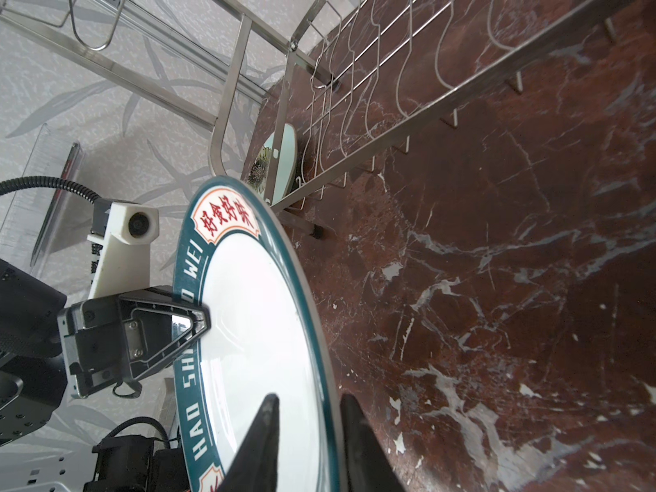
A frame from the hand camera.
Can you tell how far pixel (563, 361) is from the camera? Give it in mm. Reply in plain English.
Close to 155 mm.
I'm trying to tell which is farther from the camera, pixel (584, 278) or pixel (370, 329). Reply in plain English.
Pixel (370, 329) is further away.
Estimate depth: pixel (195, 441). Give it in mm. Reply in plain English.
About 188 mm.
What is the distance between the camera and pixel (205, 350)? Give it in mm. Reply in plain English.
Around 199 mm.
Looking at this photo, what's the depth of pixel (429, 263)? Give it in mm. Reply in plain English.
Looks like 230 mm.
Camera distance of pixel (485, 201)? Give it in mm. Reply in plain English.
I'd say 208 mm.
